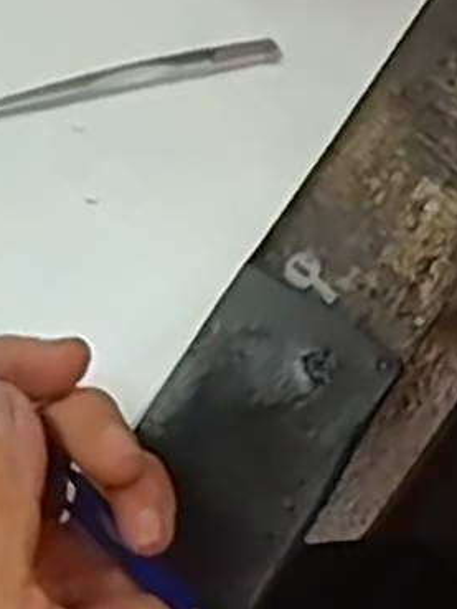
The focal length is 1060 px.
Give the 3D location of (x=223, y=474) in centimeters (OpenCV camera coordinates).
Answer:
(-0.1, 4.5, 28.6)

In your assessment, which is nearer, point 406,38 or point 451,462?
point 406,38

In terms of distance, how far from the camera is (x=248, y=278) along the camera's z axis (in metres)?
0.299

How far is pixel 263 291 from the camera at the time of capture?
0.299m

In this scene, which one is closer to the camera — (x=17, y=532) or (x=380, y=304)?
(x=17, y=532)

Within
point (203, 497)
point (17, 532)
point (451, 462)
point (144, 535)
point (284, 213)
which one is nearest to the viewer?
point (17, 532)

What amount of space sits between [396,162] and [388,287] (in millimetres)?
38

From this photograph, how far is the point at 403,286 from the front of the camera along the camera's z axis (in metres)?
0.311

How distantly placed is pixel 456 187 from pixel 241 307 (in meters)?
0.076

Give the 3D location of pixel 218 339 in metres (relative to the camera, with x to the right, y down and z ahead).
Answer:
(-0.003, 0.009, 0.294)

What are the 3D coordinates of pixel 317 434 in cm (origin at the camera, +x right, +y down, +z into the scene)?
(2.4, 3.5, 29.1)

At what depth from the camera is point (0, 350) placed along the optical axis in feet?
0.767

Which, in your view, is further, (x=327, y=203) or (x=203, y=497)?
(x=327, y=203)

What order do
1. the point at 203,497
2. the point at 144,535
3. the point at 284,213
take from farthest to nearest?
the point at 284,213 → the point at 203,497 → the point at 144,535

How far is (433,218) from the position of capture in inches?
12.41

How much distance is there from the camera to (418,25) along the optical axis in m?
0.326

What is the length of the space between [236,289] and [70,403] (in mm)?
80

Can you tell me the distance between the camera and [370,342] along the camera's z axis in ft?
0.979

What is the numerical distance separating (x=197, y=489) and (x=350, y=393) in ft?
0.162

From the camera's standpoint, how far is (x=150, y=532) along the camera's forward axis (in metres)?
0.225

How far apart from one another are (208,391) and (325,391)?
32 millimetres

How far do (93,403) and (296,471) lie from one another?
7.7cm

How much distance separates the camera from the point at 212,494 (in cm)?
28.4
